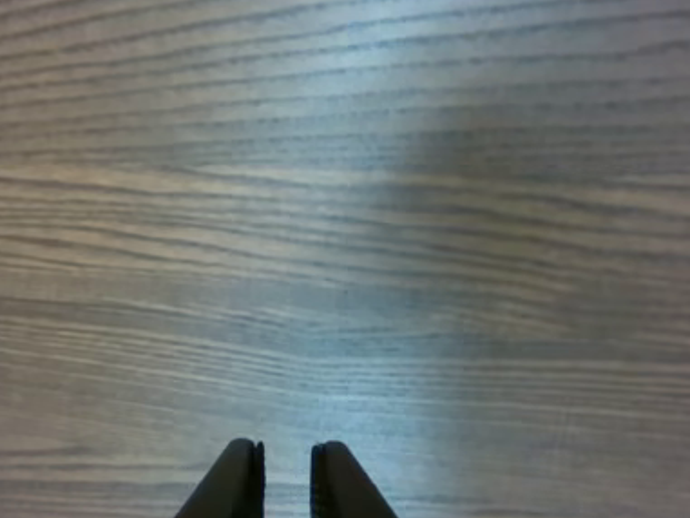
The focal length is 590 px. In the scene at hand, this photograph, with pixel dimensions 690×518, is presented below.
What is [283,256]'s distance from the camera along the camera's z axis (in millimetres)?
272

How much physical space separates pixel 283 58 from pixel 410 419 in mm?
178

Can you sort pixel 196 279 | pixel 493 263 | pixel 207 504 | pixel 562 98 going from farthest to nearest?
pixel 196 279
pixel 493 263
pixel 562 98
pixel 207 504

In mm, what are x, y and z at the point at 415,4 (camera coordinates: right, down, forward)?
(27, -99, 232)

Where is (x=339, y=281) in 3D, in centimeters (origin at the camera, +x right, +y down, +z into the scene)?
(-0.3, 1.0, 27.2)

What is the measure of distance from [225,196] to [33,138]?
99mm

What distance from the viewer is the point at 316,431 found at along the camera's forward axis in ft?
0.99

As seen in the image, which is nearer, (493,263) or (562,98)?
(562,98)

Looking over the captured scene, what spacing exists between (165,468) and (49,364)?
0.284 feet

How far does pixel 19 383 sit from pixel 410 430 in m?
0.22

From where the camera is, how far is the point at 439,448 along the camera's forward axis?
294 millimetres

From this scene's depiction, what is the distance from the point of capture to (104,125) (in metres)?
0.26

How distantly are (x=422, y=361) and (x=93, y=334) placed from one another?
0.559ft

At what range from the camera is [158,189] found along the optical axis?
26.9 centimetres

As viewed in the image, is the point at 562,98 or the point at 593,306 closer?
the point at 562,98

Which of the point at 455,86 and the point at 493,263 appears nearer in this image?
the point at 455,86

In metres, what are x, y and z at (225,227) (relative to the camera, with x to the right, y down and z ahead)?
(-0.056, -0.015, 0.271)

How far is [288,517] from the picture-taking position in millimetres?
321

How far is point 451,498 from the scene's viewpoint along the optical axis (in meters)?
0.30

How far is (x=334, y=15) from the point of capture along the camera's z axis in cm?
23.7

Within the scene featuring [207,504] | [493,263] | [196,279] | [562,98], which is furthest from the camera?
[196,279]

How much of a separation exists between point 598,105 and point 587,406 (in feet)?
0.43

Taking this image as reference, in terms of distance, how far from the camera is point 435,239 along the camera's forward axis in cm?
26.1
